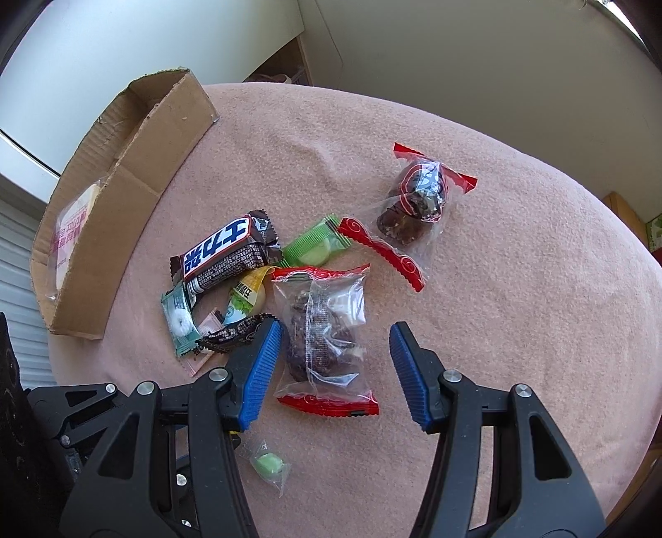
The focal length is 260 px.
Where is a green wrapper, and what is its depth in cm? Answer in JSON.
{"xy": [314, 248], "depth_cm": 14.8}
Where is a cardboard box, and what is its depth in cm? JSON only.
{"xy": [123, 174], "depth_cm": 13.5}
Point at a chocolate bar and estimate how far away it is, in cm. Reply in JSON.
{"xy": [225, 252], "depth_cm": 13.9}
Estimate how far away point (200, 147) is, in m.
0.196
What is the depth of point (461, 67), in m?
0.384
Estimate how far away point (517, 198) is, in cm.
14.2
